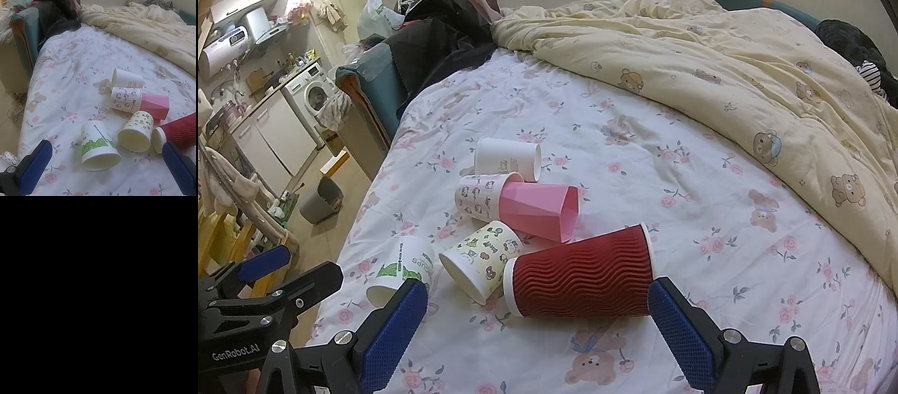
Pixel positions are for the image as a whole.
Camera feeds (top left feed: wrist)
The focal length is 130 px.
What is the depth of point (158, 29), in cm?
68.3
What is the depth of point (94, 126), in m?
0.24
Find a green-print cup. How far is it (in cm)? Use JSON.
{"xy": [96, 146], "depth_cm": 20.3}
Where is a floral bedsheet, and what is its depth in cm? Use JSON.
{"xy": [72, 62], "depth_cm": 45.3}
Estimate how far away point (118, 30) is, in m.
0.63
